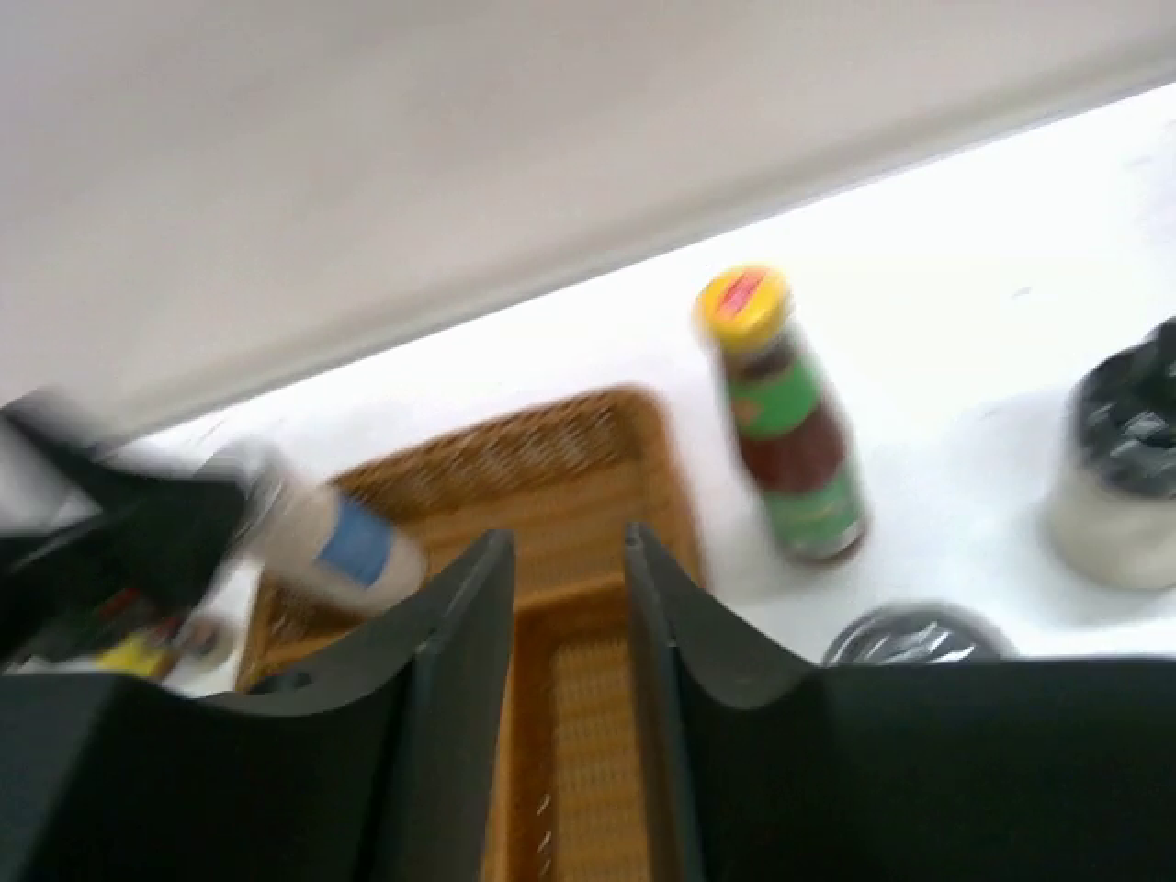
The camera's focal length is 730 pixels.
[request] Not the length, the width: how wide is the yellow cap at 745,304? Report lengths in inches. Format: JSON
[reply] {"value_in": 1.3}
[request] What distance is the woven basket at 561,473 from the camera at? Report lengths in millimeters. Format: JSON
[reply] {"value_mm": 482}
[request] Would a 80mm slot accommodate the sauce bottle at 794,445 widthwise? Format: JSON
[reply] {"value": true}
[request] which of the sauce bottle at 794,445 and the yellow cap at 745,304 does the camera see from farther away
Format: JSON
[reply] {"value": "sauce bottle"}
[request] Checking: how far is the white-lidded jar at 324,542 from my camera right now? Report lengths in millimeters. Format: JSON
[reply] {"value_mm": 413}
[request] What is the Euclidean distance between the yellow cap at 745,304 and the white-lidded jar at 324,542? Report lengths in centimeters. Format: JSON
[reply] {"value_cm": 27.9}
